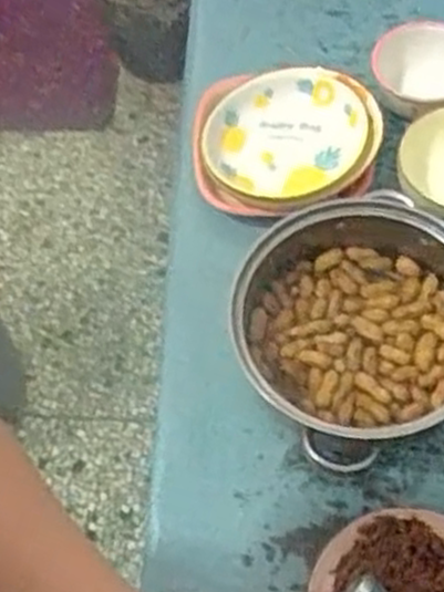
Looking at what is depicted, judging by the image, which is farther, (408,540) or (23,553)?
(408,540)

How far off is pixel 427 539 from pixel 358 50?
1.883ft

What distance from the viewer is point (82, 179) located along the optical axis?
5.519ft

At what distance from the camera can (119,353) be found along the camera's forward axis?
1.488 meters

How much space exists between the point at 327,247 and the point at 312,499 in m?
0.246

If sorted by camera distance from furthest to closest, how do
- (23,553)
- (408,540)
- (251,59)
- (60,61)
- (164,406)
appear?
(60,61)
(251,59)
(164,406)
(408,540)
(23,553)

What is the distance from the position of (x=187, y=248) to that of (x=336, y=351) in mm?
214

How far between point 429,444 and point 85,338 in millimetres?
846

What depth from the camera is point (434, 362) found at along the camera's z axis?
787mm

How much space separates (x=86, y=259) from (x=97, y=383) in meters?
0.245

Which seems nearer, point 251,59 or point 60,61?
point 251,59

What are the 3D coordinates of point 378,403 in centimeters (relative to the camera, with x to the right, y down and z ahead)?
(14.2, 9.7, 76.6)

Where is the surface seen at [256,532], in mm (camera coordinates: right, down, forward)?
(31, 210, 752)

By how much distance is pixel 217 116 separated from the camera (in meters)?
0.954

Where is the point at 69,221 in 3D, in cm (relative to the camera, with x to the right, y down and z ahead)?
(-29.1, -14.1, 161.9)

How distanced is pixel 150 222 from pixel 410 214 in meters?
0.910

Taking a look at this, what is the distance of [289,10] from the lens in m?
1.064

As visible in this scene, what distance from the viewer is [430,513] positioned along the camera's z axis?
0.724 m

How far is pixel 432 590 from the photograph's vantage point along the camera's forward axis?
2.272 ft

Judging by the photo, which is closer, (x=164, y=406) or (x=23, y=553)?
(x=23, y=553)

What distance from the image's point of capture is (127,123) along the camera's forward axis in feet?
5.841

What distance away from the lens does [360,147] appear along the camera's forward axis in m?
0.908

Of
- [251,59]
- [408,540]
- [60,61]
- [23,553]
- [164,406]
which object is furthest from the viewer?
[60,61]
